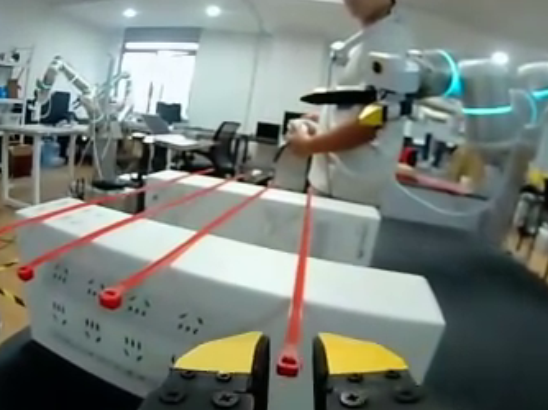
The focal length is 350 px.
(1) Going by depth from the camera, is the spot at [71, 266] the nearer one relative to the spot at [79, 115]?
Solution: Yes
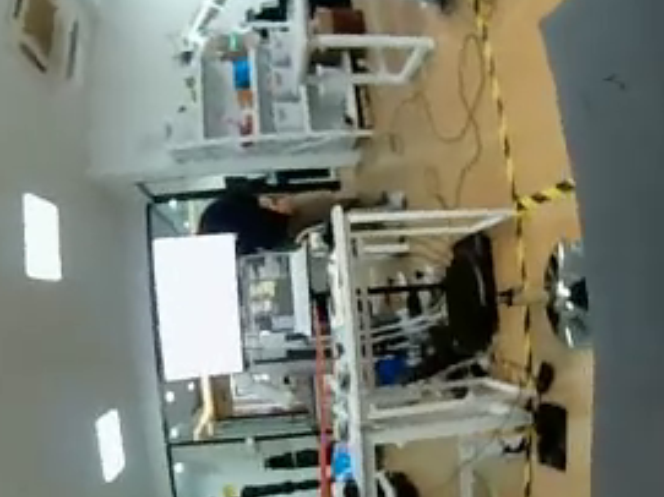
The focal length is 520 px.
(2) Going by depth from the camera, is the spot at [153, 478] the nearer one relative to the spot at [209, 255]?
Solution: No
